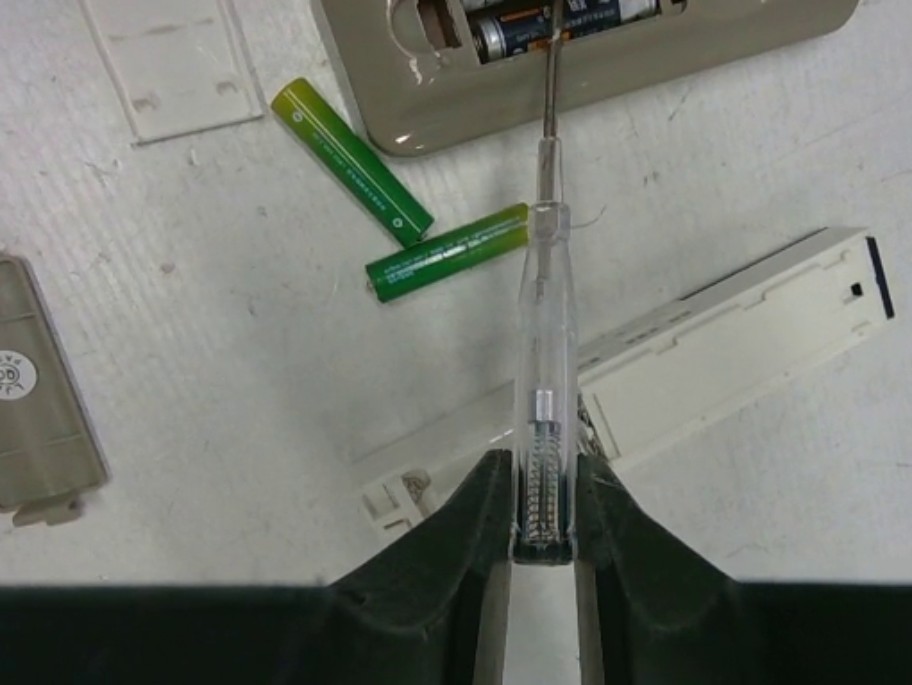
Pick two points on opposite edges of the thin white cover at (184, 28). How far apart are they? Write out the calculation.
True size ≈ 2.8 cm
Edges: (104, 61), (229, 11)
Apparent size = √((229 − 104)² + (61 − 11)²) = 135 px
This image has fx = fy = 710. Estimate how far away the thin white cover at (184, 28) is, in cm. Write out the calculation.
Distance = focal length × true size / apparent size = 710 × 2.8 / 135 = 14.7 cm
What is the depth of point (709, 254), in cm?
19.8
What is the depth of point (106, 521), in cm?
16.8
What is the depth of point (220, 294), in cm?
16.5
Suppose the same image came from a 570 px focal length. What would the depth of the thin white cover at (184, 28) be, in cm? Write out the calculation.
Distance = focal length × true size / apparent size = 570 × 2.8 / 135 = 11.8 cm
